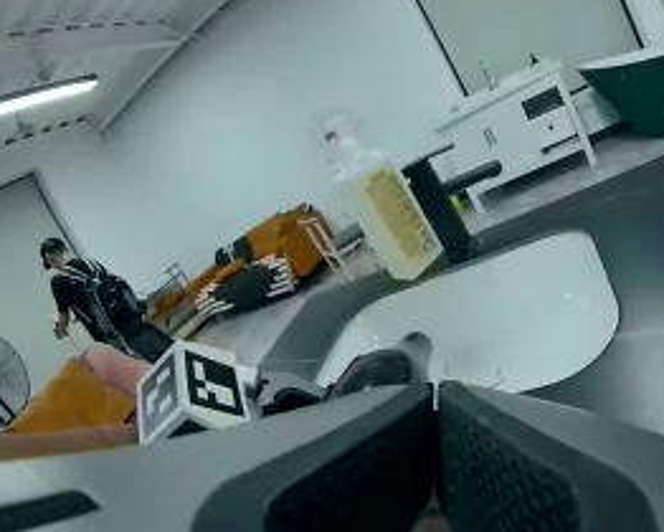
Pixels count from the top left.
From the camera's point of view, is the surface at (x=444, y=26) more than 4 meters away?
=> no
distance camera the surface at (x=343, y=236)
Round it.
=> Looks like 2.7 meters.
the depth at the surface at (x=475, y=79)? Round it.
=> Estimated at 2.6 meters.
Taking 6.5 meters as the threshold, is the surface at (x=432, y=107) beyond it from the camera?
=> no
